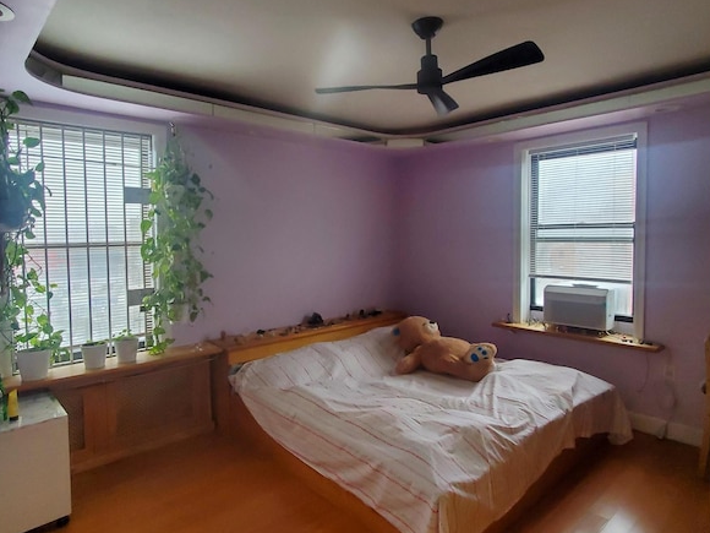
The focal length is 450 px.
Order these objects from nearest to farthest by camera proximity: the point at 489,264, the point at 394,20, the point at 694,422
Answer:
the point at 394,20 < the point at 694,422 < the point at 489,264

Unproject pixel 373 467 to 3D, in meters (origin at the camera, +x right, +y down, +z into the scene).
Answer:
(0.09, 0.96, 2.18)

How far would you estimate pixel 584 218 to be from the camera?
12.1 feet

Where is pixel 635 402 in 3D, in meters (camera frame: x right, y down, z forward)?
(2.15, 1.04, 3.49)

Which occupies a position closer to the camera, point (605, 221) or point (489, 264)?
point (605, 221)

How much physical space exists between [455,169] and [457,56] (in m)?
1.86

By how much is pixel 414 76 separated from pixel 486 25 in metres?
0.70

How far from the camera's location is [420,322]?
373 centimetres

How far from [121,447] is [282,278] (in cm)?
171

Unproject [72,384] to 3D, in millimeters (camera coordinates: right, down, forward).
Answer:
(-1737, 722, 2776)

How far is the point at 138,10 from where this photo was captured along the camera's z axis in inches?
79.3

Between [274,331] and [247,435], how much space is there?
0.91 m

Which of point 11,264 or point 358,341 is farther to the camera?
point 358,341

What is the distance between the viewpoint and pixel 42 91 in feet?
8.28

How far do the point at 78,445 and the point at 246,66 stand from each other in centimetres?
261

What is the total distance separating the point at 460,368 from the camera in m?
3.25

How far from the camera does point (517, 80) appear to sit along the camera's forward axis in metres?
2.99

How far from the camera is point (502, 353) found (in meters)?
4.19

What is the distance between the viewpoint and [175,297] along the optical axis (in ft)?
10.5

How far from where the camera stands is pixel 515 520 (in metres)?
2.39

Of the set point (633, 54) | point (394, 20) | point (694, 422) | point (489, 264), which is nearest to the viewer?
point (394, 20)

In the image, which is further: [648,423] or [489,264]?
[489,264]

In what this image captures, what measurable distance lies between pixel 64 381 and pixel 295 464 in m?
1.47
